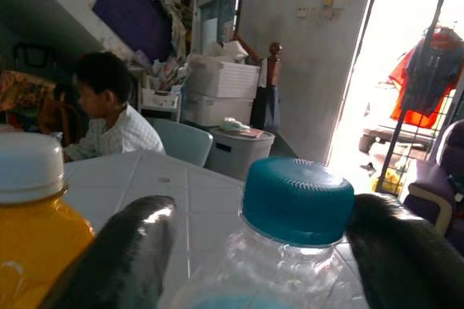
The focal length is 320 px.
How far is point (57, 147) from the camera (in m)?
0.14
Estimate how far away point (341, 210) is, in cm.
8.5
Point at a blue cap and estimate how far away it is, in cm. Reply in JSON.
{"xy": [298, 204], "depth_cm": 8.4}
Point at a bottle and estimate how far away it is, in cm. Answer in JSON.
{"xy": [33, 235], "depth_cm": 12.8}
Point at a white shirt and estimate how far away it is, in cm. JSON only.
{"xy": [131, 133], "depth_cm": 118.5}
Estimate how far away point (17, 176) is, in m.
0.12
